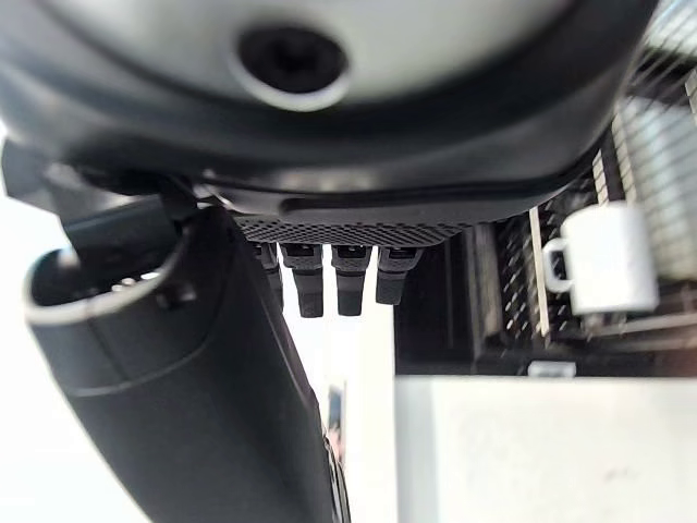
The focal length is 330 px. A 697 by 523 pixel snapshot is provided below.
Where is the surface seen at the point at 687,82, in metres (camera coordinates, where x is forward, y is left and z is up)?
(0.454, -0.481, 0.270)

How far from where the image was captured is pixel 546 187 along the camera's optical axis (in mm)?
61

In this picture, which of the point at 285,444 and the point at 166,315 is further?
the point at 285,444

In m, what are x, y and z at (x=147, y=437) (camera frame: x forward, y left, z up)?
(0.054, 0.033, -0.027)

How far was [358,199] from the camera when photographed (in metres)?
0.064

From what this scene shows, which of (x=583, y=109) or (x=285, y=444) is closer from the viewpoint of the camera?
(x=583, y=109)

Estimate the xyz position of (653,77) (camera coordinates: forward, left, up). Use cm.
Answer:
(46.0, -43.4, 27.7)

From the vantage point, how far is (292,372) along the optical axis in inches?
2.86

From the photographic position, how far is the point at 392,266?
0.143 meters

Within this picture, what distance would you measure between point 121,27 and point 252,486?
7.6 cm

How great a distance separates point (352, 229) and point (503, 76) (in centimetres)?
5.0

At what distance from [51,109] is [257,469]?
6.8 cm

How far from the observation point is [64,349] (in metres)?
0.047

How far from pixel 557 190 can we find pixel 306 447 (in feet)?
0.251

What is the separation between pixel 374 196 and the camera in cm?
6.3

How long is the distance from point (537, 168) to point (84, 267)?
77 millimetres

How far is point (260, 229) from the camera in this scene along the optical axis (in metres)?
0.086

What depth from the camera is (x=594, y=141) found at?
5.6 cm

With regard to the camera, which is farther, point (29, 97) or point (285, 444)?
point (285, 444)

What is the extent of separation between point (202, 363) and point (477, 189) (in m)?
0.057

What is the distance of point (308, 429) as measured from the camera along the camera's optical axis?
0.258ft
